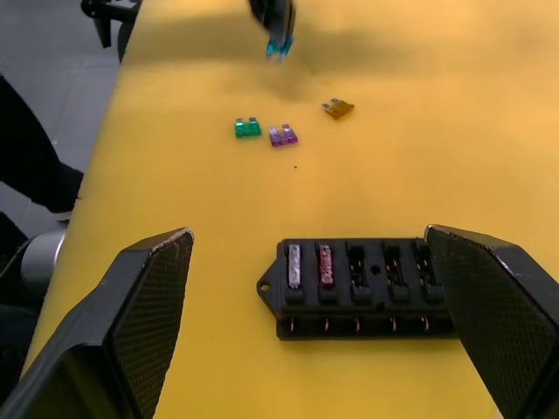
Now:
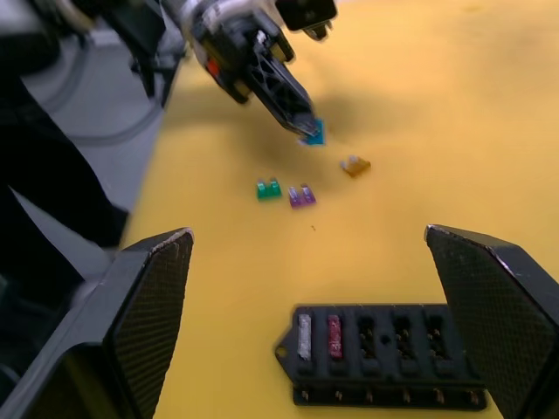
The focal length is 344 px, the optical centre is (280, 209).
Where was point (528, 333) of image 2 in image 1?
on the gripper
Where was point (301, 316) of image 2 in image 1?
[291, 246]
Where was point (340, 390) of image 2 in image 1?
[327, 320]
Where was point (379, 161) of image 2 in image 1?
[363, 106]
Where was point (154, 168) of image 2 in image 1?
[119, 104]
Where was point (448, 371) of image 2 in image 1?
[438, 298]
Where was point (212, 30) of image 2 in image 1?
out of view
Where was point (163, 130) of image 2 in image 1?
[129, 64]
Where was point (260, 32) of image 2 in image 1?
out of view
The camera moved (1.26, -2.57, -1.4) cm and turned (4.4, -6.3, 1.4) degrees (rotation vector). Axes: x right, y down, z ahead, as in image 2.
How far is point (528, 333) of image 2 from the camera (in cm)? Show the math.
Same point in image 1: it moves with the camera, so can't triangulate
Depth by eye ~ 6.3 cm
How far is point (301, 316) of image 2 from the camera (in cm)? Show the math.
Same point in image 1: (291, 246)
Lens distortion: small
Corrected for the turn = (291, 246) rotated by (-4.4, 6.3, -1.4) degrees = (331, 273)
Disparity in y = 273 - 316 = -43 px
Pixels from centre = 273 - 209 = 64 px
Depth = (focal length * move down - pixels from centre * move ahead) / disparity = (344 * (-2.57) - 64 * (-1.4)) / (-43) = (-884.08 - (-89.6)) / (-43) = -794.48 / (-43) = 18.5 cm
